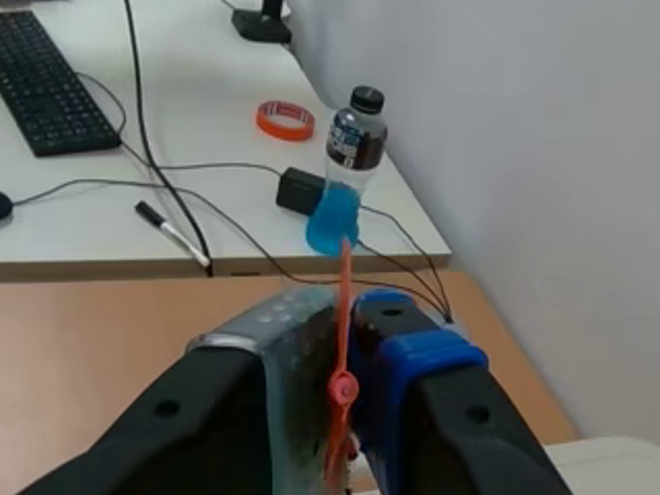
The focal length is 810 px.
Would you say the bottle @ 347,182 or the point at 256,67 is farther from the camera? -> The point at 256,67 lies farther out.
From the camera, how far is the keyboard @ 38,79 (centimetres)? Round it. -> Close to 124 cm.
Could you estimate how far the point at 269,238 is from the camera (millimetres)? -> 1074 mm, roughly.
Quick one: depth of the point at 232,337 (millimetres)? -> Looks like 107 mm.
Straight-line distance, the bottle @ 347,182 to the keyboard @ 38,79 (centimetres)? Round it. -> Roughly 52 cm.
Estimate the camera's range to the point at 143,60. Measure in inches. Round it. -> That's 55 in.
